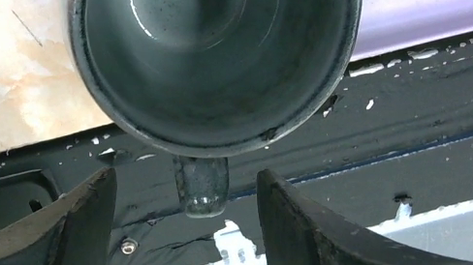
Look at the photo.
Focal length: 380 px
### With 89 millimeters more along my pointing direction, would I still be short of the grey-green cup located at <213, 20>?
No

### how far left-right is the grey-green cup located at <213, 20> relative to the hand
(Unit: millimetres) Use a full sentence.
I need to move sideways to line up with the grey-green cup located at <213, 20>, and the move is 12 millimeters right.

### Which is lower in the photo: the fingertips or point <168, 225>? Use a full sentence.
In the photo, point <168, 225> appears lower than the fingertips.

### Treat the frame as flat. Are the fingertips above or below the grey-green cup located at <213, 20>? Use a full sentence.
In the frame, the fingertips are below the grey-green cup located at <213, 20>.

